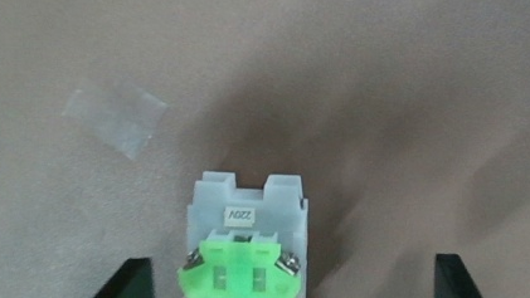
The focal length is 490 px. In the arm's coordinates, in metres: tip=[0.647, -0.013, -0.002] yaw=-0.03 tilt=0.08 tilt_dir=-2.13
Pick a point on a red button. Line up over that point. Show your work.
Red button: pixel (246, 270)
Going straight down, the gripper lands at: (296, 267)
Gap right in the image ≈ -0.013 m
Gap up in the image ≈ 0.009 m
Image right, in the arm's axes = (cos(yaw), sin(yaw)) = (cos(-0.03), sin(-0.03)) = (1.000, -0.030)
Image up, in the arm's axes = (-sin(yaw), cos(yaw)) = (0.030, 1.000)
Move = gap right × image right + gap up × image up = -0.013 × (1.000, -0.030) + 0.009 × (0.030, 1.000) = (-0.013, 0.009) m
New position = tip + move = (0.647, -0.013) + (-0.013, 0.009) = (0.634, -0.004) m
Distance to move = √((-0.013)² + 0.009²) = 0.016 m
Lined up before the move (within 0.02 m)? 0.016 < 0.02, so yes
